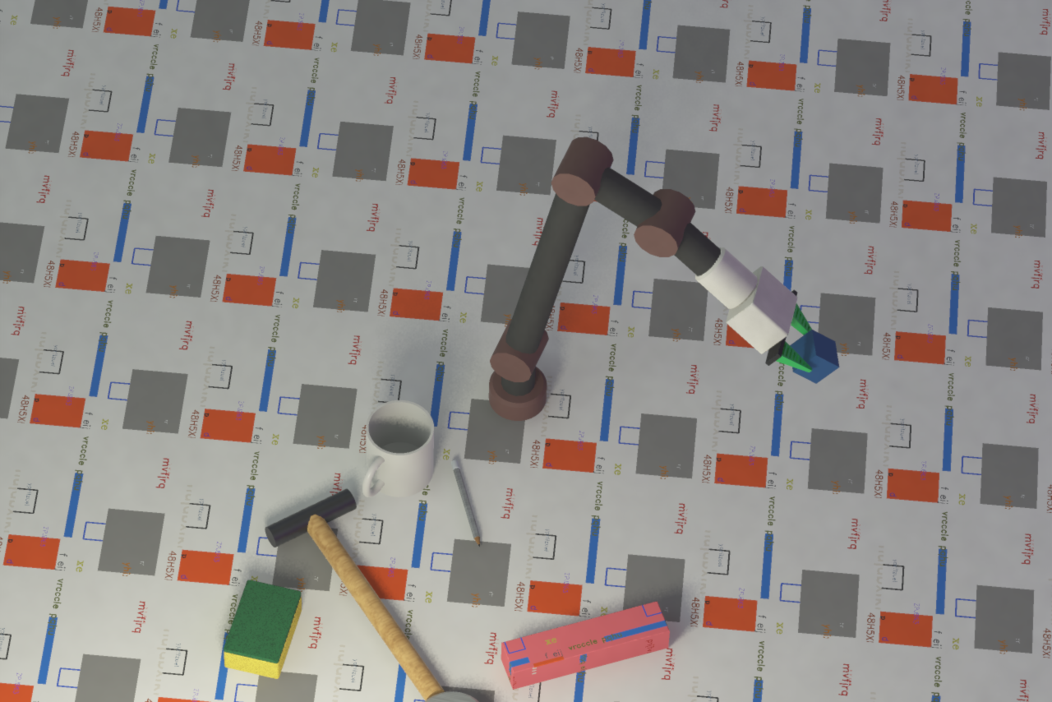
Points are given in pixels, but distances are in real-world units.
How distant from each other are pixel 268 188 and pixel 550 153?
359 millimetres

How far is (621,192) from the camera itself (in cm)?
535.8

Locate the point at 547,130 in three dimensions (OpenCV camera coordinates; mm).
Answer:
(28, -279, 6013)

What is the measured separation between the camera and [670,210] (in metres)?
5.371

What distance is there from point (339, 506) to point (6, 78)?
0.803 m

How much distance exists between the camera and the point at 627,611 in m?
5.536

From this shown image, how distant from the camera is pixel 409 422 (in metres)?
5.677

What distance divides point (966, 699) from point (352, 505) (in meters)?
0.761

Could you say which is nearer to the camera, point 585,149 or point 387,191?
point 585,149

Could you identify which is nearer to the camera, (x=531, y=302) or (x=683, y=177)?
(x=531, y=302)

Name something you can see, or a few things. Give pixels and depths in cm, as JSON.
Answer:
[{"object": "mug", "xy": [399, 450], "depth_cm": 570.7}, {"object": "box", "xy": [584, 645], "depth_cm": 550.7}]

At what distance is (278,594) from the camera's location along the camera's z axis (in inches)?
217.97

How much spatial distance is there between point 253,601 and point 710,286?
25.72 inches

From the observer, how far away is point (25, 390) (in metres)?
5.751

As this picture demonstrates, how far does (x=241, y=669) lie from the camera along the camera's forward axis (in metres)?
5.514

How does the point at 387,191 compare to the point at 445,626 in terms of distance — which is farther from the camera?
the point at 387,191

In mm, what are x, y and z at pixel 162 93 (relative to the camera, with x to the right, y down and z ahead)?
(-462, -327, 6034)

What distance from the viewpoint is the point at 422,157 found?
5.982 meters
